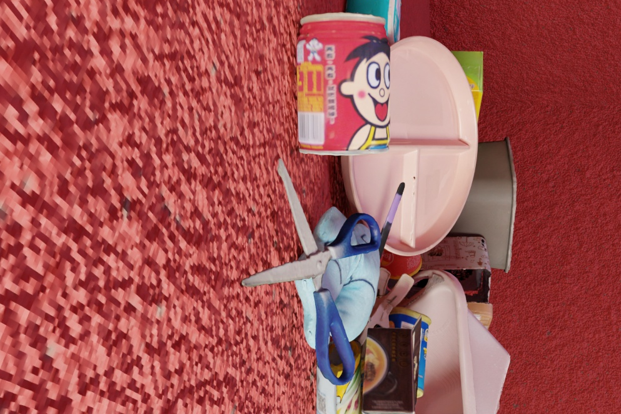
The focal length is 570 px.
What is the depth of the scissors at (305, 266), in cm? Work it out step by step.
Edges: (278, 159), (344, 384)
True size across the view ≈ 15.7 cm
Size in the image = sqrt((344 - 278)^2 + (384 - 159)^2) = 234 px
Distance from the camera = focal length * true size / size in the image = 570 * 15.7 / 234 = 38.2 cm
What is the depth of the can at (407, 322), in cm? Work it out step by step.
Edges: (425, 315), (416, 397)
True size across the view ≈ 9.2 cm
Size in the image = sqrt((425 - 416)^2 + (397 - 315)^2) = 82 px
Distance from the camera = focal length * true size / size in the image = 570 * 9.2 / 82 = 64.0 cm
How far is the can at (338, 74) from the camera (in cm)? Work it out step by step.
Edges: (343, 12), (343, 154)
True size across the view ≈ 10.1 cm
Size in the image = 154 - 12 = 142 px
Distance from the camera = focal length * true size / size in the image = 570 * 10.1 / 142 = 40.5 cm
